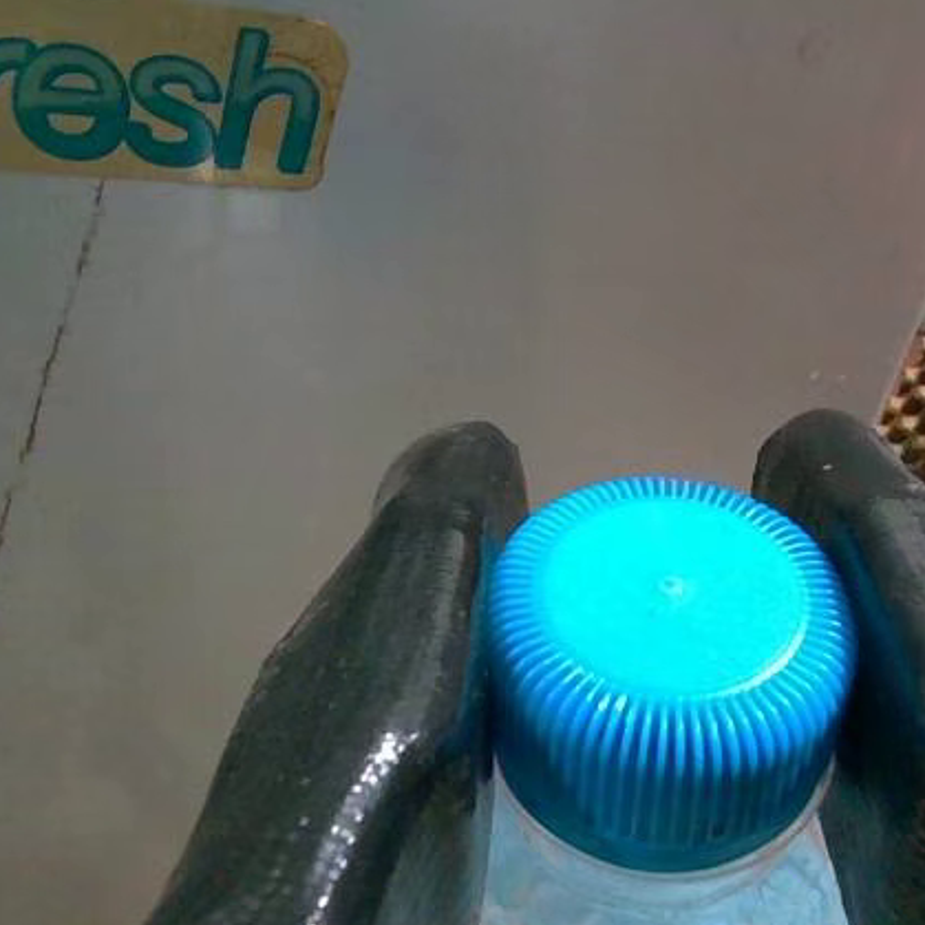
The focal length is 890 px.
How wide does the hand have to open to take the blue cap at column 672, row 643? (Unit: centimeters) About 2.8 centimeters.
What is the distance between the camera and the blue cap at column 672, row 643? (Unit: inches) Roughly 2.7 inches.
